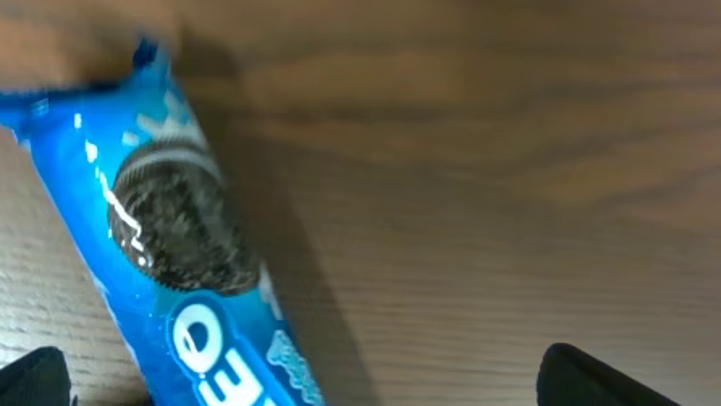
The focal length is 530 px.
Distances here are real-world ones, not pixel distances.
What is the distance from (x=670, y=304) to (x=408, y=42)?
0.158 meters

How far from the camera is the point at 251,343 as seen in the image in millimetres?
137

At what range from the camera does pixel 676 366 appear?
0.789ft

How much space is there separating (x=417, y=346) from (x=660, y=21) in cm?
16.1

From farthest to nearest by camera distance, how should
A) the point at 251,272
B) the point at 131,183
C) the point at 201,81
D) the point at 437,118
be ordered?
1. the point at 437,118
2. the point at 201,81
3. the point at 251,272
4. the point at 131,183

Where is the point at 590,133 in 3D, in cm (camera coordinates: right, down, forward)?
(8.9, -2.7, 21.7)

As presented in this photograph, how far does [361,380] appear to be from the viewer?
0.630 ft

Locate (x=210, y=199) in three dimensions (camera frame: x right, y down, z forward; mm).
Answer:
(-39, -1, 134)

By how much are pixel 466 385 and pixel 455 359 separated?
0.46 inches

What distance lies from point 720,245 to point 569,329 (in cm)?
8.0

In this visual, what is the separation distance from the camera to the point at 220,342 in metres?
0.133

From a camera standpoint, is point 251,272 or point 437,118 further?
point 437,118

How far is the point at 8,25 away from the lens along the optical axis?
0.144m

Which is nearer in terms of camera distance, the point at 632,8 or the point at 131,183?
the point at 131,183

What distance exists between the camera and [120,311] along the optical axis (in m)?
0.130

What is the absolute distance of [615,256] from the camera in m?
0.225

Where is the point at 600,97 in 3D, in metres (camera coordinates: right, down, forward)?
(0.093, -0.041, 0.217)

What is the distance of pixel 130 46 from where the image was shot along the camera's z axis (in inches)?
6.15

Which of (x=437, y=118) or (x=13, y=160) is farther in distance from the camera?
(x=437, y=118)

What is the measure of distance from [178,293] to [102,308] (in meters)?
0.050

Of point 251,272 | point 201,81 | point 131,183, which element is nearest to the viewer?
point 131,183

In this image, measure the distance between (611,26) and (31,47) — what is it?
0.687 ft

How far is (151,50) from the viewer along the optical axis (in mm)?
153
